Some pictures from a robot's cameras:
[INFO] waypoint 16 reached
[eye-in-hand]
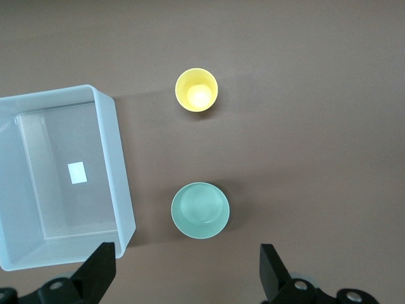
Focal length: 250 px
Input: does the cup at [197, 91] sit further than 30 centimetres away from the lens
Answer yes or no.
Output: yes
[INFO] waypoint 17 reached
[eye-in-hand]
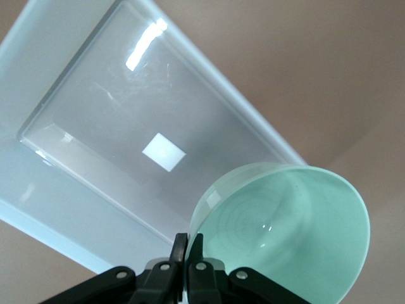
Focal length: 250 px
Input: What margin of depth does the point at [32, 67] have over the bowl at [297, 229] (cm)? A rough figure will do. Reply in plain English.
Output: About 7 centimetres.
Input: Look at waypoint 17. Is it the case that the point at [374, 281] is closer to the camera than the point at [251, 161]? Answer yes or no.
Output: no
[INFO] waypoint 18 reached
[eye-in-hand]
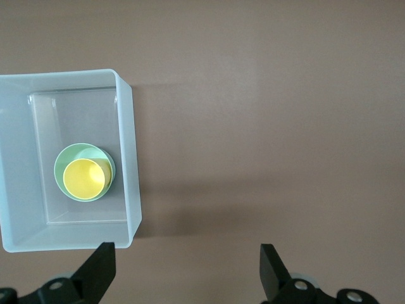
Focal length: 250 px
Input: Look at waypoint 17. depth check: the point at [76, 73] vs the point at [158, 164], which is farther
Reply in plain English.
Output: The more distant is the point at [158, 164].
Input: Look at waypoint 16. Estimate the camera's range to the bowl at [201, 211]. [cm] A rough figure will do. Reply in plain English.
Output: About 54 centimetres from the camera.
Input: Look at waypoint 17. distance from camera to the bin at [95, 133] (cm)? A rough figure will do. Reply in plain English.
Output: Roughly 31 centimetres.
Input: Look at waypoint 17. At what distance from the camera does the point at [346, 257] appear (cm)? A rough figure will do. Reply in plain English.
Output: Its depth is about 17 centimetres.
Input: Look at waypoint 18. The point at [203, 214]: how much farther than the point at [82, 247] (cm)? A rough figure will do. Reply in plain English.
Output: Around 10 centimetres, I think.
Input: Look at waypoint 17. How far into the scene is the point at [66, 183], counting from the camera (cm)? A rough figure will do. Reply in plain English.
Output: 32 centimetres or so.
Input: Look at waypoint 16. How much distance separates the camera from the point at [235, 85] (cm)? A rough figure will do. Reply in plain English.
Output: 51 centimetres, roughly.
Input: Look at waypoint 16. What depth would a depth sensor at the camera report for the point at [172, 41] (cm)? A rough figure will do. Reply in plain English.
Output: About 50 centimetres.
